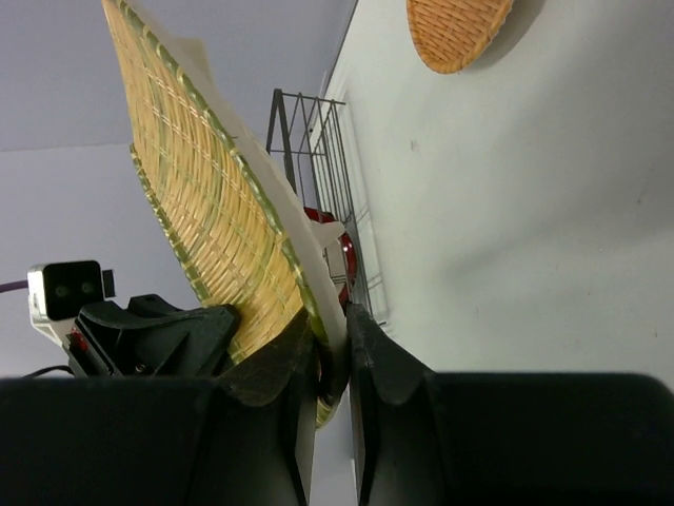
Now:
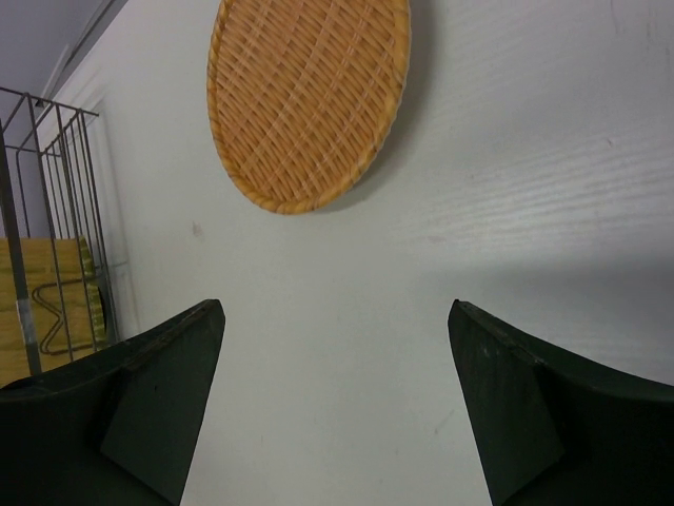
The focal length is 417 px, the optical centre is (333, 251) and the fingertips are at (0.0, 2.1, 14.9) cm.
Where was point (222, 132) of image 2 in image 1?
[420, 36]
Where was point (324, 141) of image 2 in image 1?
out of view
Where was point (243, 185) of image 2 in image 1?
[437, 64]
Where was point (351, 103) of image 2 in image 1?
out of view
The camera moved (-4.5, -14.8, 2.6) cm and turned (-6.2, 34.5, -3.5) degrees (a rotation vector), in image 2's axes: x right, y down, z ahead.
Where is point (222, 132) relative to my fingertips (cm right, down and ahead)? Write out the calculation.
Match in image 1: (420, 36)
Lens distortion: small
With the camera's turn undone = (420, 36) rotated by (6.2, -34.5, 3.5) degrees = (172, -41)
Parallax in y = -41 - 132 = -173 px
Pixels from centre = -41 - 251 = -292 px
Depth = (focal length * move down - pixels from centre * move ahead) / parallax = (417 * (-14.8) - (-292) * 2.6) / (-173) = (-6171.6 - (-759.2)) / (-173) = -5412.4 / (-173) = 31.3 cm
Right of the camera = (x - centre x) * depth / focal length = (222 - 333) * 31.3 / 417 = -8.3 cm
Down from the camera = (y - centre y) * depth / focal length = (132 - 251) * 31.3 / 417 = -8.9 cm
From the fingertips = (right, down, depth) - fingertips = (-8.3, -8.9, 31.3) - (0.0, 2.1, 14.9) = (-8.3, -11.0, 16.4) cm
Between the fingers? no
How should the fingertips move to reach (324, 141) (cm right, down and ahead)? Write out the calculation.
Match in image 1: out of view, so can't triangulate
Estimated depth ≈ 25.2 cm
Right of the camera = (x - centre x) * depth / focal length = (324 - 333) * 25.2 / 417 = -0.5 cm
Down from the camera = (y - centre y) * depth / focal length = (141 - 251) * 25.2 / 417 = -6.6 cm
From the fingertips = (right, down, depth) - fingertips = (-0.5, -6.6, 25.2) - (0.0, 2.1, 14.9) = (-0.5, -8.7, 10.3) cm
Between the fingers? no
